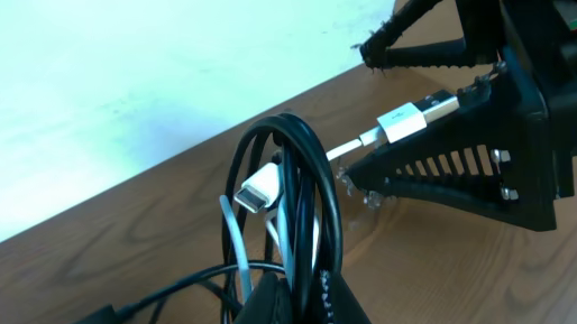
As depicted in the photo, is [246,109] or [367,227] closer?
[367,227]

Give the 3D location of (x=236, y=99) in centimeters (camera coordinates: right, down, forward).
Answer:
(-9.7, -11.7, 68.6)

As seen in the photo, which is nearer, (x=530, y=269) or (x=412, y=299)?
(x=412, y=299)

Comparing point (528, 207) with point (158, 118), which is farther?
point (158, 118)

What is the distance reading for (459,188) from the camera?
0.509ft

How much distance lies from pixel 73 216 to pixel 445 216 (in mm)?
579

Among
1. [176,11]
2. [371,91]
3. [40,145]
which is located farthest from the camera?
[371,91]

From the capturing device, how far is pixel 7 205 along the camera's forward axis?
47.9 cm

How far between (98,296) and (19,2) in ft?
1.114

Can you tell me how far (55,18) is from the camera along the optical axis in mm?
405

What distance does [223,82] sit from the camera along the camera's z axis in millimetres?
639

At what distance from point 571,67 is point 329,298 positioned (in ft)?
0.355

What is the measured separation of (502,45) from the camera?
0.681 feet

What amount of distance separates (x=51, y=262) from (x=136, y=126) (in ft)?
0.709

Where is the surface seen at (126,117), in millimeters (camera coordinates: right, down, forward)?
(-234, -65, 536)

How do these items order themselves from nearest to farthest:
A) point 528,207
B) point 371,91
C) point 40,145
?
point 528,207
point 40,145
point 371,91

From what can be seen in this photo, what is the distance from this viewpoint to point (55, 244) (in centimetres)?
50.5

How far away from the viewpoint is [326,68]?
0.850 meters

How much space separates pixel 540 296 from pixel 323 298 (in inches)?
22.80

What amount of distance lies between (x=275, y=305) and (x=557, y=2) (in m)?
0.147

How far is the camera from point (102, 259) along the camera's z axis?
0.495m

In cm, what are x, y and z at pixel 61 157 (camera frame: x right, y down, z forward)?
(-30.4, -0.6, 49.7)

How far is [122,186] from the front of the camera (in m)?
0.589
